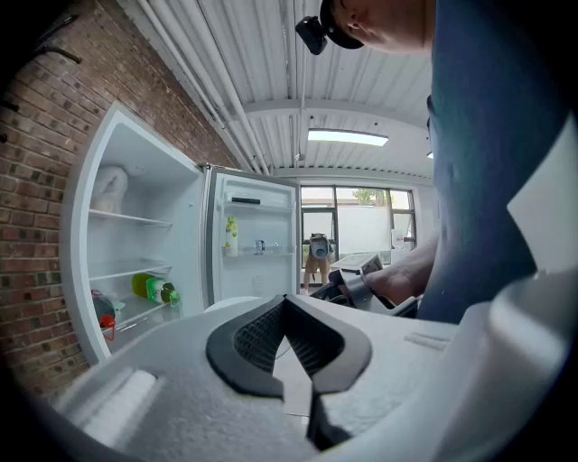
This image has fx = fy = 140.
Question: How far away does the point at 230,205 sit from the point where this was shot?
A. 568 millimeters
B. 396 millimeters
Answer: A. 568 millimeters

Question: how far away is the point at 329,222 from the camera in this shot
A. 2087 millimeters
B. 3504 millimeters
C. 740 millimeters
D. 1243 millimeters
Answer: B. 3504 millimeters

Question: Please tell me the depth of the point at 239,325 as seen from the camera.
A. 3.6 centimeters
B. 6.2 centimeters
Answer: B. 6.2 centimeters

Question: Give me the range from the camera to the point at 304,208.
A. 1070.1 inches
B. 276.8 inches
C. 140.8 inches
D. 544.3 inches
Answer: C. 140.8 inches

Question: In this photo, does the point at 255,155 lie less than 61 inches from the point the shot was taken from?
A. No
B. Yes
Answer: A. No

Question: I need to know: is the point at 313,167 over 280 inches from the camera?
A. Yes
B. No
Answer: B. No

